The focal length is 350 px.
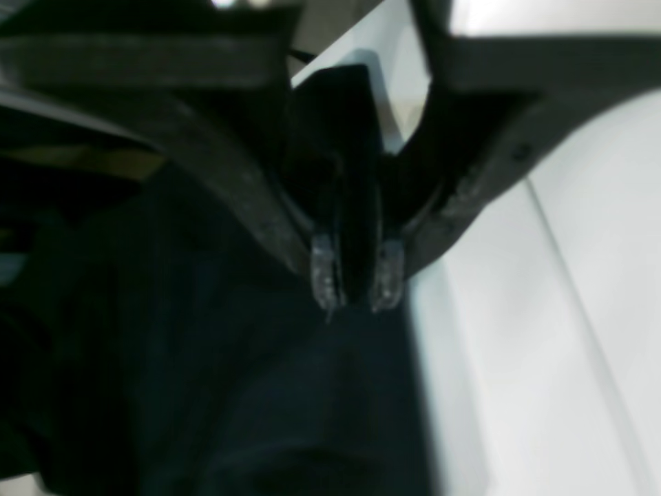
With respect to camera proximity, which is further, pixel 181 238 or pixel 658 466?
pixel 181 238

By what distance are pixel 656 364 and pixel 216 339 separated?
18.7 cm

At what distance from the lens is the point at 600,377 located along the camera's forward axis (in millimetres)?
106

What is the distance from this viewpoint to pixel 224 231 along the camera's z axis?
0.666 ft

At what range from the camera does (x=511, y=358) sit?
12.0cm

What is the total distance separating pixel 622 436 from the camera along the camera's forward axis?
10.3cm

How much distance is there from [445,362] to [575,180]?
77mm

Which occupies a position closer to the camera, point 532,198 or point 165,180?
point 532,198

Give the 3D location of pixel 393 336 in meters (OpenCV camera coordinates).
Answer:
(0.026, 0.037, 0.144)

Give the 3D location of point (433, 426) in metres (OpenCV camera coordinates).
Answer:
(0.039, 0.068, 0.135)

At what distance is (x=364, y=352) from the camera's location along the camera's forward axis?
151mm

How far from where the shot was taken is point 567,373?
0.365ft

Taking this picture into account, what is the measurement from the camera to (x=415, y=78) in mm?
142

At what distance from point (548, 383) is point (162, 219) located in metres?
0.223

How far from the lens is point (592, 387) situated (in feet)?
0.353

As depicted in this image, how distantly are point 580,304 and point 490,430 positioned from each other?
0.054m

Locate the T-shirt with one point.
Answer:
(229,386)

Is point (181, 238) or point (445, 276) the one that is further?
point (181, 238)
